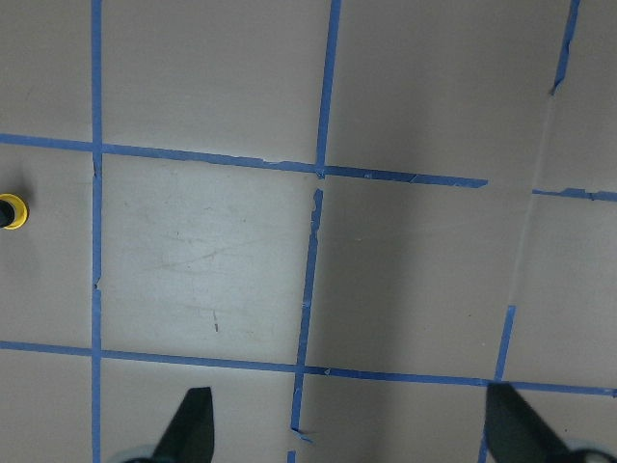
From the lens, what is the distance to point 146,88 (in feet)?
1.549

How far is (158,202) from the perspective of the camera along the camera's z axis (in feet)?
1.629

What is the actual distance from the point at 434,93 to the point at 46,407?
23.04 inches

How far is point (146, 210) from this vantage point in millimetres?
498

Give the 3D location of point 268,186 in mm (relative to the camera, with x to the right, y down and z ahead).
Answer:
(-47, -52, 495)

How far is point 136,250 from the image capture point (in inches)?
19.97

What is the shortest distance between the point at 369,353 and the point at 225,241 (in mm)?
217

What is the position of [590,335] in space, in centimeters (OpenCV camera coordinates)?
(33.6, 12.2, 53.6)

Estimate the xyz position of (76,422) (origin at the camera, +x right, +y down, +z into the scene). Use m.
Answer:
(-0.289, 0.233, 0.548)

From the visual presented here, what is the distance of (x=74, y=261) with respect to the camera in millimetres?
509

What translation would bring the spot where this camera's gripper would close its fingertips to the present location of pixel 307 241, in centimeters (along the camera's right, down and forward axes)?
(-1.7, -4.8, 34.8)

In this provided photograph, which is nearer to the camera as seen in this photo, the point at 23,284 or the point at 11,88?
the point at 11,88

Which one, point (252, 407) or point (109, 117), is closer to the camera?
point (109, 117)

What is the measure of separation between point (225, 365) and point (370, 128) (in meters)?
0.323

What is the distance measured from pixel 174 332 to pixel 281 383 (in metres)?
0.142

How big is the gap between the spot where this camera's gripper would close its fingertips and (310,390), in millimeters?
407

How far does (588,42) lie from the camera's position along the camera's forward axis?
1.540 feet

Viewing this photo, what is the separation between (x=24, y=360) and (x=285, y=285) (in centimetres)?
32.6

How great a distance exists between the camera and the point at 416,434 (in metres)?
0.559

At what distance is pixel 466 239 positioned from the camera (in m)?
0.510

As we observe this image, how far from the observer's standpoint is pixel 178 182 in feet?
1.616

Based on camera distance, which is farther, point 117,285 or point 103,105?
point 117,285

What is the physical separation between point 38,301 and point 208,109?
29.8cm

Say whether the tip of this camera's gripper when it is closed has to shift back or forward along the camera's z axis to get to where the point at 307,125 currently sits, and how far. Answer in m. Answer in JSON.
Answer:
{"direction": "forward", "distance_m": 0.322}

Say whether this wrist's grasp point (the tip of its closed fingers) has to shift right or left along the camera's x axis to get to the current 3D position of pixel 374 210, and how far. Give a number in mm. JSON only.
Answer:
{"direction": "right", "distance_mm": 59}
